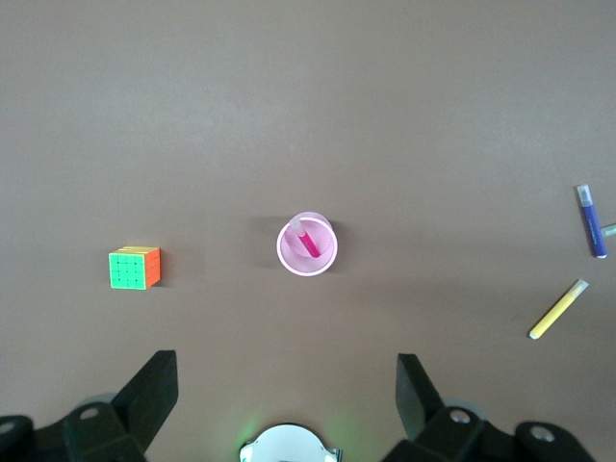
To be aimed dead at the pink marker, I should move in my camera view up.
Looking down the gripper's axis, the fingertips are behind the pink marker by 0.445 m.
